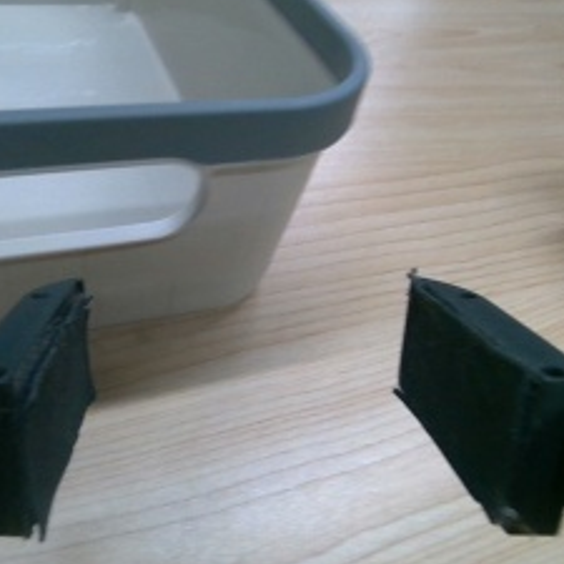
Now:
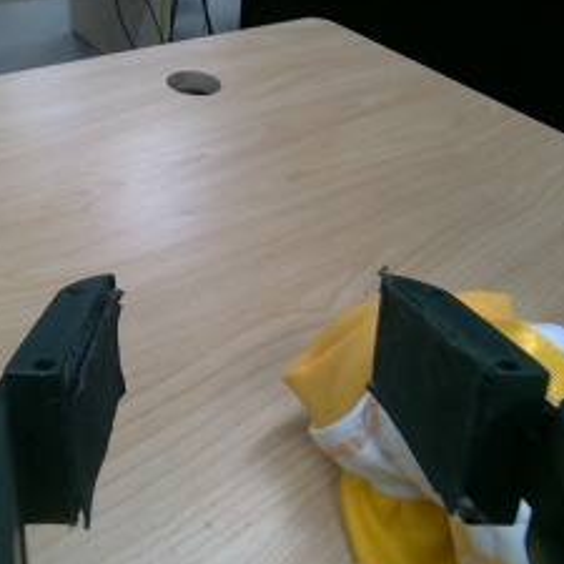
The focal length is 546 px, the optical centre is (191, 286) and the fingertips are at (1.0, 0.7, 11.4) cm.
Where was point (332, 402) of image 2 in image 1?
out of view
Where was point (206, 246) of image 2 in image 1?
[480, 96]
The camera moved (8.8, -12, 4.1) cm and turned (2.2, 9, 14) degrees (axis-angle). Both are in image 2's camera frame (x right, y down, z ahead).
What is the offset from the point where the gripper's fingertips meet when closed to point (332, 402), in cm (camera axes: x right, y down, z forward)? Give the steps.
Match in image 1: out of view, so can't triangulate
Depth by eye ≈ 21.3 cm
Right of the camera = (x - centre x) · depth / focal length = (332 - 191) · 21.3 / 546 = 5.5 cm
Down from the camera = (y - centre y) · depth / focal length = (402 - 286) · 21.3 / 546 = 4.5 cm
From the fingertips = (right, down, depth) - fingertips = (5.5, 4.5, 21.3) - (1.0, 0.7, 11.4) = (4.5, 3.8, 9.9) cm
Between the fingers? no
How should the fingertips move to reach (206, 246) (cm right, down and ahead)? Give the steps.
Match in image 1: (480, 96)
Lens distortion: small
With the camera's turn undone = (480, 96) rotated by (-2.2, -9, -14) degrees = (329, 80)
Disparity in y = 80 - 246 = -166 px
Pixels from centre = 80 - 286 = -206 px
Depth = (focal length · move down - pixels from centre · move ahead) / disparity = (546 · (-12) - (-206) · 4.1) / (-166) = (-6552 - (-844.6)) / (-166) = -5707.4 / (-166) = 34.4 cm
Right of the camera = (x - centre x) · depth / focal length = (206 - 191) · 34.4 / 546 = 0.9 cm
Down from the camera = (y - centre y) · depth / focal length = (246 - 286) · 34.4 / 546 = -2.5 cm
From the fingertips = (right, down, depth) - fingertips = (0.9, -2.5, 34.4) - (1.0, 0.7, 11.4) = (-0.1, -3.2, 23.0) cm
Between the fingers? no
